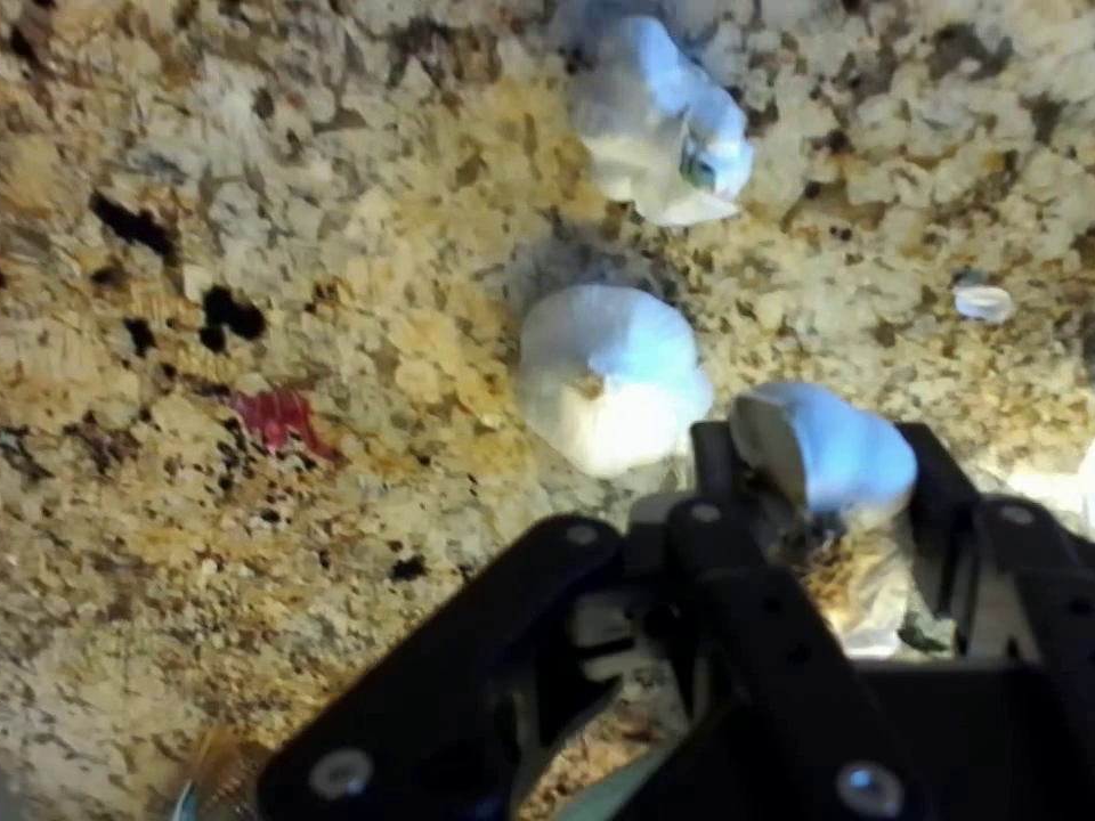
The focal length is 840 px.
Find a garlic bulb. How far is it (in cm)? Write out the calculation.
Location: (615, 391)
Edges: (577, 287), (638, 465)
Size in the image = √((638 − 577)² + (465 − 287)²) = 188 px
Actual size ≈ 5.8 cm
Distance from the camera = focal length × actual size ÷ size in the image = 840 × 5.8 ÷ 188 = 25.9 cm
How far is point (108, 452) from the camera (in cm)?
33.2
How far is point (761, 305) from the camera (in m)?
0.270
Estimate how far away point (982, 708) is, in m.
0.091
